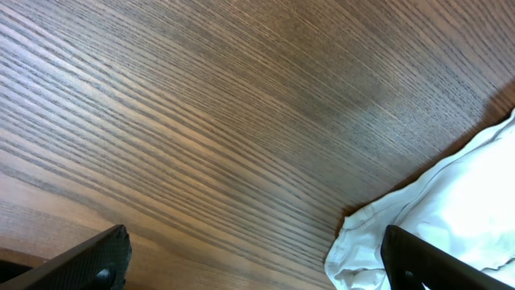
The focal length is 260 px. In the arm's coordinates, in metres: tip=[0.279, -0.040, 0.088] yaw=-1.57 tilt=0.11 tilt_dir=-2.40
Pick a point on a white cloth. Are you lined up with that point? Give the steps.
White cloth: at (453, 208)
Spot straight below the gripper: (246, 120)
Offset right in the image: about 0.183 m
Offset up in the image: about -0.086 m
Image right, in the arm's axes = (cos(yaw), sin(yaw)) = (cos(-1.57), sin(-1.57)) = (0.001, -1.000)
Image up, in the arm's axes = (-sin(yaw), cos(yaw)) = (1.000, 0.001)
Move = offset right * image right + offset up * image up = 0.183 * (0.001, -1.000) + (-0.086) * (1.000, 0.001) = (-0.086, -0.183) m
New position = tip + move = (0.279, -0.040) + (-0.086, -0.183) = (0.193, -0.223) m
Length of the move = sqrt((-0.086)^2 + (-0.183)^2) = 0.202 m
Lined up (within 0.02 m)? 0.202 >= 0.02, so no
